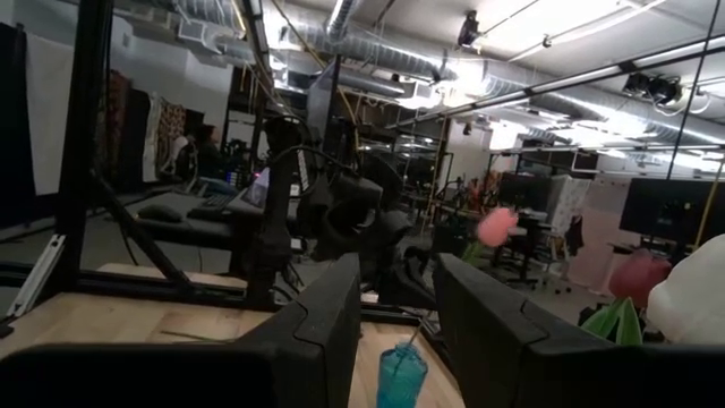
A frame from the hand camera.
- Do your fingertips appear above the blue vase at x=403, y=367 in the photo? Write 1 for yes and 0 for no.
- 1
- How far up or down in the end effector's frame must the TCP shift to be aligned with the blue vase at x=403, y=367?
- down: 32.8cm
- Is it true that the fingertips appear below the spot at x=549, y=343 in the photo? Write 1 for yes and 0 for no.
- 0
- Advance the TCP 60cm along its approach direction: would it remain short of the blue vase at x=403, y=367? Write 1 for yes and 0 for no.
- 0
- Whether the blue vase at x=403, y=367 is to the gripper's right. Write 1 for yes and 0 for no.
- 1
